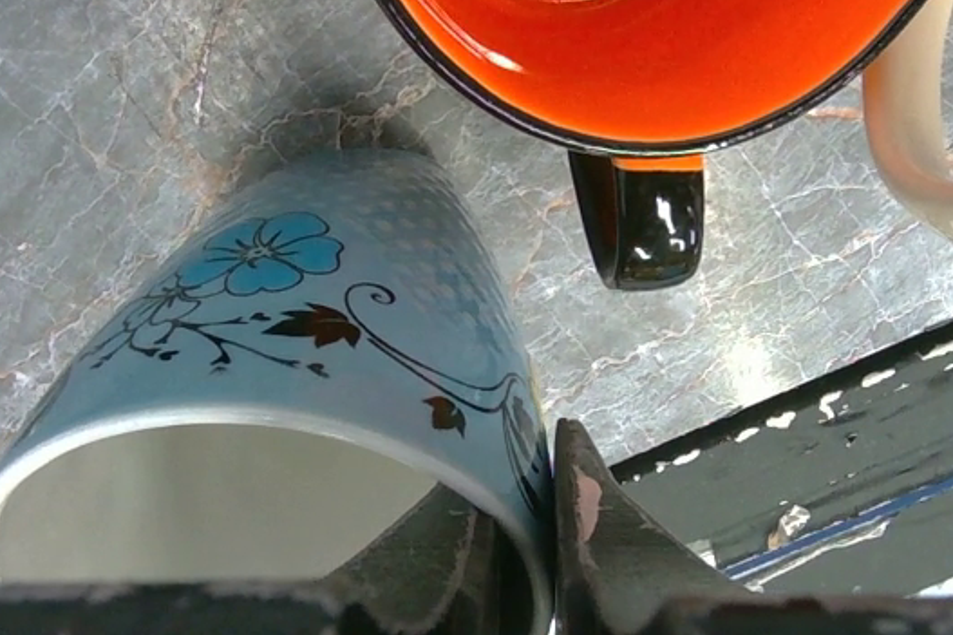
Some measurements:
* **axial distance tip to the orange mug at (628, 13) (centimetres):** 7.6
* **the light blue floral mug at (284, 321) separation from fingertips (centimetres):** 5.9
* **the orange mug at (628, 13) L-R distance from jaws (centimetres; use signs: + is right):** +2.1
